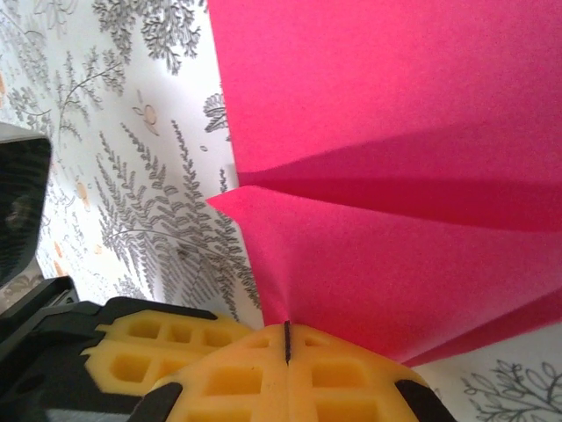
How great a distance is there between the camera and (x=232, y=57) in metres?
0.089

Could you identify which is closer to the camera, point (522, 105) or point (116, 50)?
point (522, 105)

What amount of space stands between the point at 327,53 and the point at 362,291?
5.0cm

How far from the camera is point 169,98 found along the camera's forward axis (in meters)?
0.116

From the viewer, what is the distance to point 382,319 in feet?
0.237

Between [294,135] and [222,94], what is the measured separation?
0.028 meters

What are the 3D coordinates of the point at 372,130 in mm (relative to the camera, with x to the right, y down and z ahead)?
(18, -16, 69)

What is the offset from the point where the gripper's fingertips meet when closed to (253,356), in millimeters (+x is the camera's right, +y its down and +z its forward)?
(-8, -5, -21)

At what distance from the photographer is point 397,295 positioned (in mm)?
68

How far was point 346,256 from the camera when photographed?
2.87 inches

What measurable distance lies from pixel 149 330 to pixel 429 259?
0.097 metres

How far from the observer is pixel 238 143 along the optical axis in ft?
0.324

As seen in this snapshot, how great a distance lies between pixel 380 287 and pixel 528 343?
27 mm

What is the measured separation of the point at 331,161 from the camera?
7.8 centimetres

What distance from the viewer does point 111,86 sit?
0.143 metres

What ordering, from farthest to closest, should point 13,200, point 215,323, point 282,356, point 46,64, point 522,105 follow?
point 46,64 > point 215,323 > point 13,200 > point 282,356 > point 522,105

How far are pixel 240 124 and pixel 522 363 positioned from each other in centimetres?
8.4

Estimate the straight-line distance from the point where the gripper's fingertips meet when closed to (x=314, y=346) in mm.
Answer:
19

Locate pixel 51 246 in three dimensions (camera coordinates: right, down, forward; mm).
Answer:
(-255, 39, 373)

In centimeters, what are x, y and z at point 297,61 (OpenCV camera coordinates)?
(0.3, -3.3, 7.6)

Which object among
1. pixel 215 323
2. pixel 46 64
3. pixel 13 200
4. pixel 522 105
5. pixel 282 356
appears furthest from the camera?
pixel 46 64

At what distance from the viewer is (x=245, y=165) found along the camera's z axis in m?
0.100

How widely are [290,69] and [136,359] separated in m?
0.090

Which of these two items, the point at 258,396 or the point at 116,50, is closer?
the point at 258,396

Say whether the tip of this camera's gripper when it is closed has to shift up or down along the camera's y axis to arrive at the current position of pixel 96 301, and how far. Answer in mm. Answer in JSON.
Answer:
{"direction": "down", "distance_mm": 44}

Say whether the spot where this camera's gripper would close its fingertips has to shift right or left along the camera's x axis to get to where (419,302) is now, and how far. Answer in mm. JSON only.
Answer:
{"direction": "right", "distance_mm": 25}
